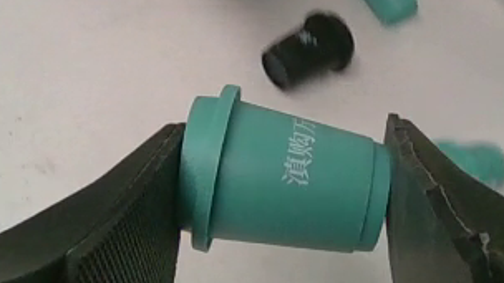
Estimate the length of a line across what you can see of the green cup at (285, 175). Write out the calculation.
True size: about 2.7 cm
Opposite edges: (285, 113), (285, 244)
Size in the image = 244 - 113 = 131 px
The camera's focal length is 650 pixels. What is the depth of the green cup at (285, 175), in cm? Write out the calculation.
Distance = focal length * true size / size in the image = 650 * 2.7 / 131 = 13.4 cm
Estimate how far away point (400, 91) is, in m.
0.38
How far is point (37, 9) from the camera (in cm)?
33.8
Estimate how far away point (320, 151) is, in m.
0.14
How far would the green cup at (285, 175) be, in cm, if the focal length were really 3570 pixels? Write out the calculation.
Distance = focal length * true size / size in the image = 3570 * 2.7 / 131 = 73.6 cm
